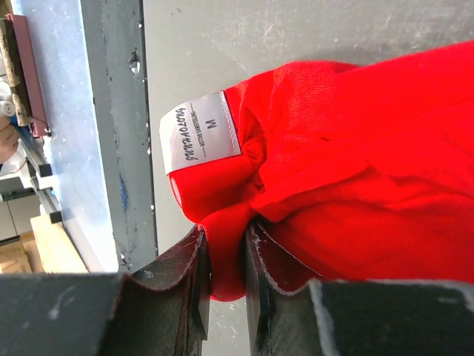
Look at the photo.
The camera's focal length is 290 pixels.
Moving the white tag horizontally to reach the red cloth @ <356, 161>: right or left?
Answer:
right
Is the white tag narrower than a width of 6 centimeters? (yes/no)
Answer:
yes
